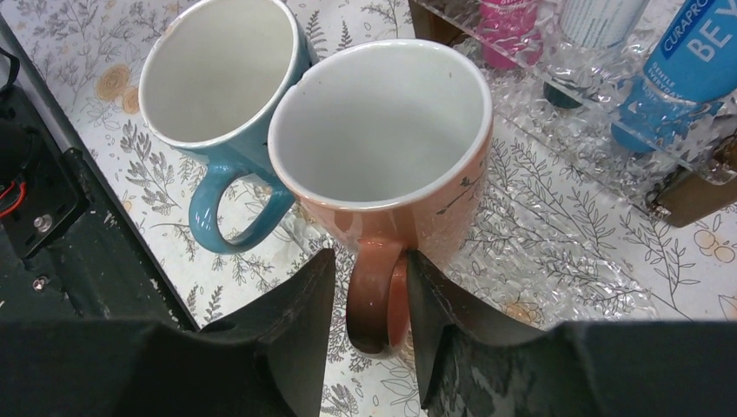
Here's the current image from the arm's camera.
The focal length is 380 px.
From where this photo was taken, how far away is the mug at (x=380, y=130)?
Around 168 millimeters.
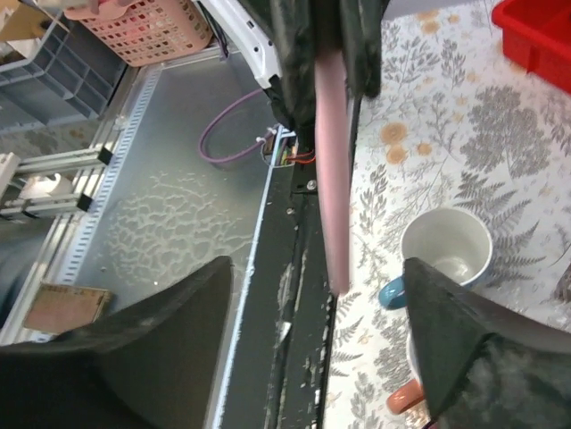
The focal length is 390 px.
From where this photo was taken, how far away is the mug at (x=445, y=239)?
Around 409 millimeters.
